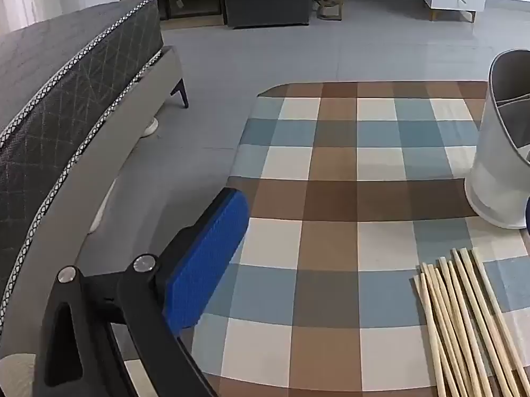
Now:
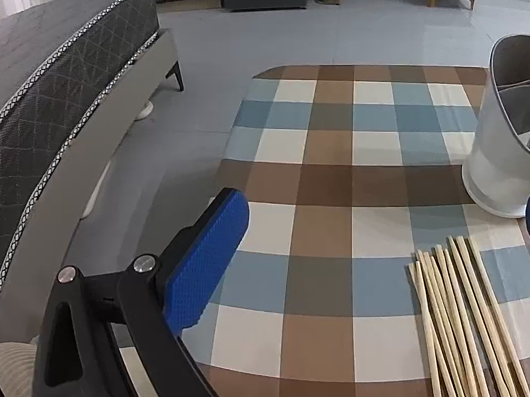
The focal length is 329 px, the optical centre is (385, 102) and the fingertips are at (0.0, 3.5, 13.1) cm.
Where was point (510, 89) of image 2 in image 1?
[509, 104]
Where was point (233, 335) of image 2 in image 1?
[242, 347]
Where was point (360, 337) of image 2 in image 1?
[367, 348]
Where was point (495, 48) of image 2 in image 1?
[494, 63]
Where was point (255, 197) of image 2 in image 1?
[262, 213]
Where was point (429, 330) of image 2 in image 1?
[435, 340]
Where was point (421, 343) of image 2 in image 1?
[427, 352]
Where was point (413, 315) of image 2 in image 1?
[419, 325]
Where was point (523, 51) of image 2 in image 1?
[522, 66]
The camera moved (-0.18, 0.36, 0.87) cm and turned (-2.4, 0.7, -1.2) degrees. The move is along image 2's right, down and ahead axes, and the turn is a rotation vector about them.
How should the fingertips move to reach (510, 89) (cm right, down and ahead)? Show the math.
Same point in image 1: (509, 104)
Lens distortion: small
With the camera's turn undone = (509, 104) rotated by (2.4, -0.7, 1.2) degrees = (505, 93)
Disparity in x = 505 - 510 = -5 px, too small to triangulate
Depth by eye ≈ 29.1 cm
Right of the camera ≈ 11.6 cm
Down from the camera ≈ -1.1 cm
From the fingertips = (right, down, depth) - fingertips = (11.6, -1.1, 29.1) - (0.0, 3.5, 13.1) = (11.6, -4.6, 16.0) cm
Would the fingertips close on that exact spot? no
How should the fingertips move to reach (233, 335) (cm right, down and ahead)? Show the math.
Same point in image 1: (242, 347)
Lens distortion: too large to triangulate
Depth by eye ≈ 20.7 cm
Right of the camera ≈ -13.1 cm
Down from the camera ≈ 20.1 cm
From the fingertips = (right, down, depth) - fingertips = (-13.1, 20.1, 20.7) - (0.0, 3.5, 13.1) = (-13.1, 16.6, 7.6) cm
Would the fingertips close on that exact spot? no
